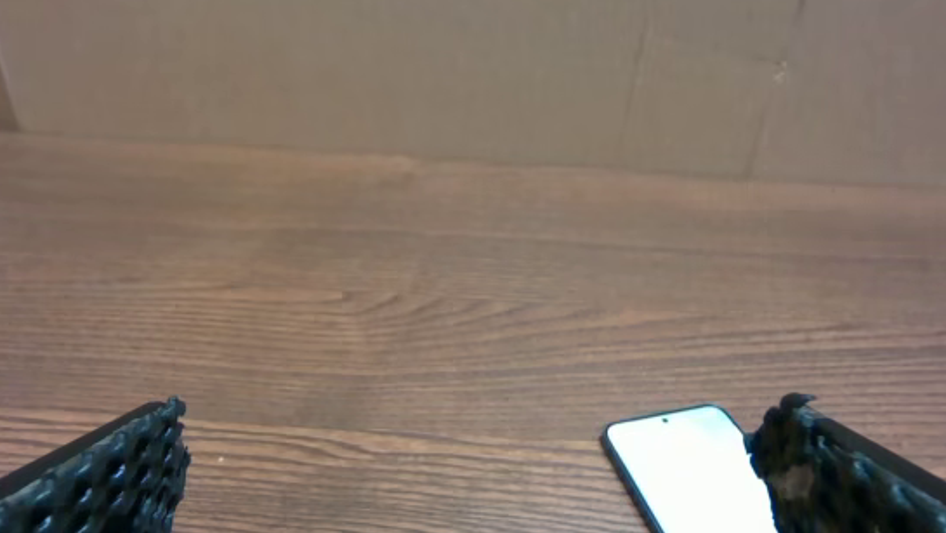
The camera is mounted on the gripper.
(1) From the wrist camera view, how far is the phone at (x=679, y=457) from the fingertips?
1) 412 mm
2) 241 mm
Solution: 2
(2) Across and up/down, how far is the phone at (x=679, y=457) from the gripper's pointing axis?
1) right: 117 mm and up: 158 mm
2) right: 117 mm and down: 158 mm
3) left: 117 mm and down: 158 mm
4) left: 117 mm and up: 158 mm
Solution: 2
